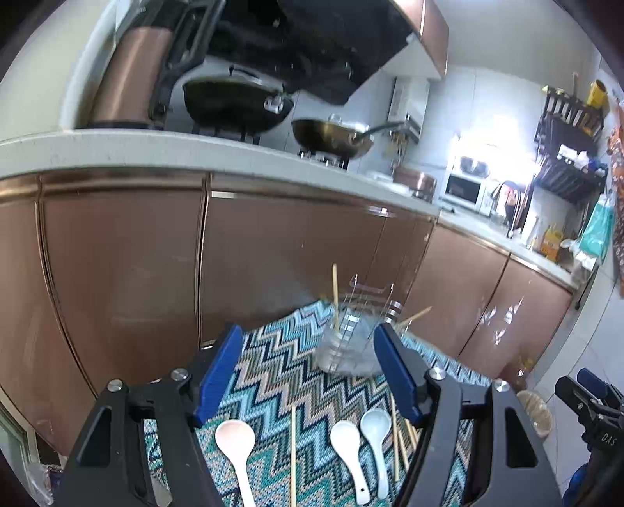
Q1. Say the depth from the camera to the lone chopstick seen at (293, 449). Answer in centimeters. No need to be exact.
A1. 24 centimeters

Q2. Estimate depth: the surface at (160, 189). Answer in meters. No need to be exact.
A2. 0.27 meters

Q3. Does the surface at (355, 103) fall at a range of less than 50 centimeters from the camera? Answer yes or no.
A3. no

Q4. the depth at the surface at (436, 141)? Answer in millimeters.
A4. 1485 millimeters

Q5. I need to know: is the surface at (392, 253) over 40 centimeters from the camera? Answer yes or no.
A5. yes

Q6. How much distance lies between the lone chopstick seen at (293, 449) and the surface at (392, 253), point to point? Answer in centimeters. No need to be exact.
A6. 76 centimeters

